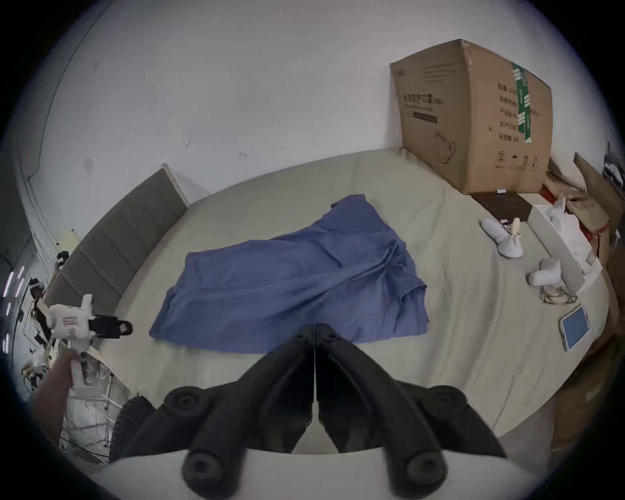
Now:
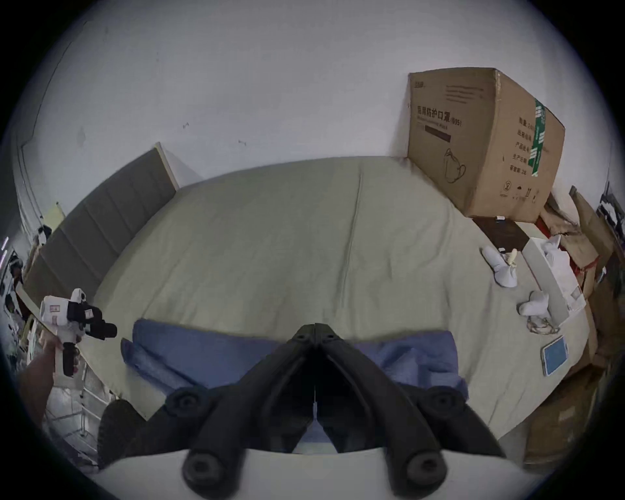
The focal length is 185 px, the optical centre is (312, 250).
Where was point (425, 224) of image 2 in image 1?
[421, 206]
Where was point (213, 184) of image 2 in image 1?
[219, 197]
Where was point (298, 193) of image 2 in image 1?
[297, 194]
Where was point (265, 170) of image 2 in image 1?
[267, 178]
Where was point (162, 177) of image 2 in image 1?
[172, 196]
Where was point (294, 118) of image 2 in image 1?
[287, 125]
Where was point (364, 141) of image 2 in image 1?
[358, 137]
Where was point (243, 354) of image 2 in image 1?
[247, 341]
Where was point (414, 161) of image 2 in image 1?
[409, 149]
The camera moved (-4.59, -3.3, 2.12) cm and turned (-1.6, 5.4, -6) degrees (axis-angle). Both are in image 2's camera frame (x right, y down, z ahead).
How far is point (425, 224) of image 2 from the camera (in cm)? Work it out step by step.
In image 1: (421, 206)
Lens distortion: too large to triangulate
Estimated depth ≈ 45.6 cm
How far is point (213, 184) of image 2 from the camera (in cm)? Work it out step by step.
In image 1: (219, 197)
Lens distortion: too large to triangulate
Estimated depth ≈ 90.8 cm
